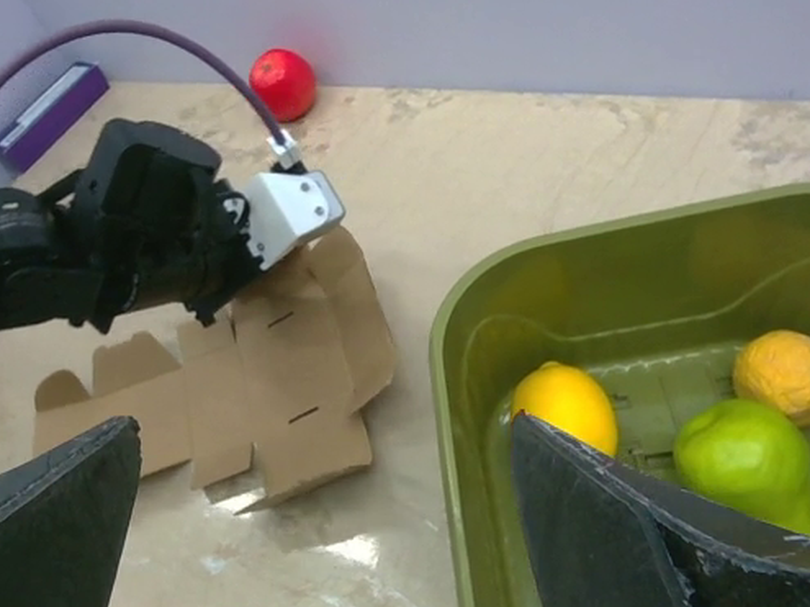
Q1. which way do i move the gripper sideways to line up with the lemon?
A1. right

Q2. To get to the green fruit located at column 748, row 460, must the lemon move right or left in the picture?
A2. right

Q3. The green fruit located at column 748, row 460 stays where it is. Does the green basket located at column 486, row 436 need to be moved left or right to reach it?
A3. right

